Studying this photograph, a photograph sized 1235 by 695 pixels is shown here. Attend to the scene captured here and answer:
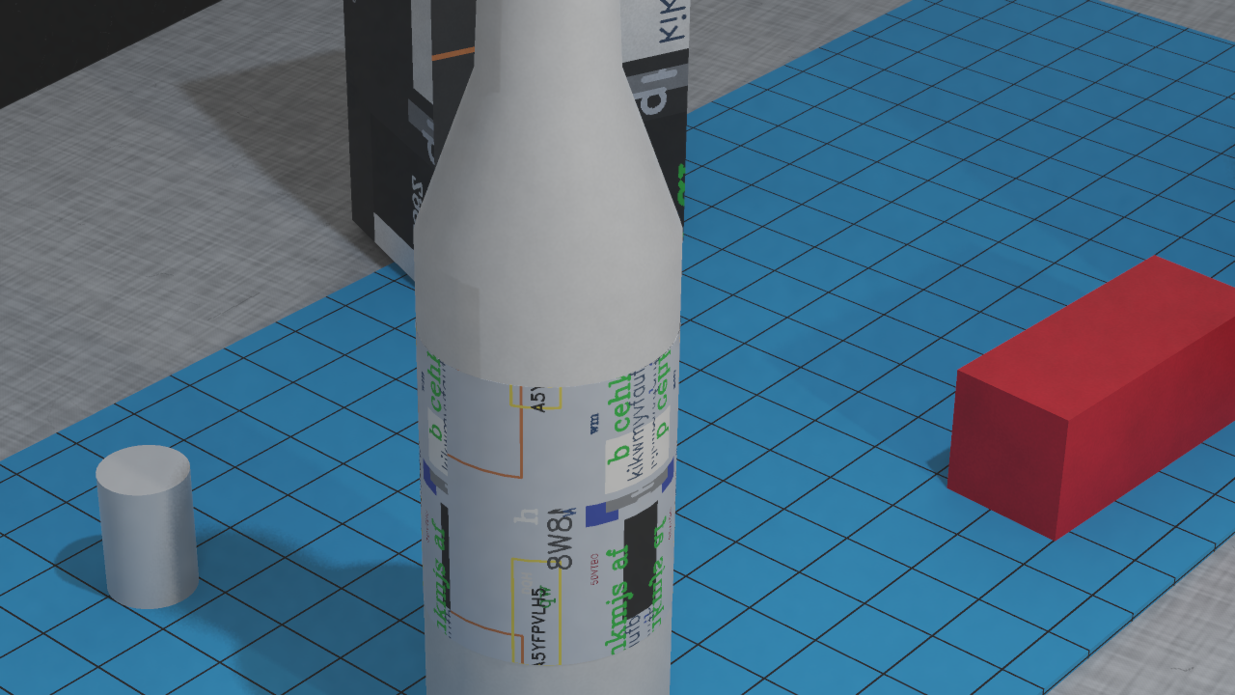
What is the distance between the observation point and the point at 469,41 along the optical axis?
813 mm

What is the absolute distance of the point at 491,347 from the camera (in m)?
0.585

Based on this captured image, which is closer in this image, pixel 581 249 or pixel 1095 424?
pixel 581 249

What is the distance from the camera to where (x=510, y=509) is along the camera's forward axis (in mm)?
604

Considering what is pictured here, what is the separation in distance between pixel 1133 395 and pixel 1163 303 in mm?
45

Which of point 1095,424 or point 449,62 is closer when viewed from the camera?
point 1095,424

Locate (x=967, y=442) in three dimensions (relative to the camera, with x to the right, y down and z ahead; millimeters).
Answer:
(97, 26, 753)

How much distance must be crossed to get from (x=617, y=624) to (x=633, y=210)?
0.340 ft

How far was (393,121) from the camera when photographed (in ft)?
2.780

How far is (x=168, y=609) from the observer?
27.94 inches

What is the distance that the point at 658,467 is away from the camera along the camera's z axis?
614mm

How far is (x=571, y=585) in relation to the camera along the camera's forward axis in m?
0.614

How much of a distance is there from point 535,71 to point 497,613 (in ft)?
0.430

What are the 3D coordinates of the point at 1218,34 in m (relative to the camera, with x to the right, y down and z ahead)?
(0.234, -0.122, 1.051)

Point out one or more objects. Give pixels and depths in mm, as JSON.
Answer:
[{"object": "cylinder", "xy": [148, 526], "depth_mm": 697}]

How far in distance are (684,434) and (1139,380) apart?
5.23 inches

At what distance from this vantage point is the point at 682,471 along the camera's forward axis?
2.528 feet

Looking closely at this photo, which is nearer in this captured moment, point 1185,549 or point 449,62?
point 1185,549
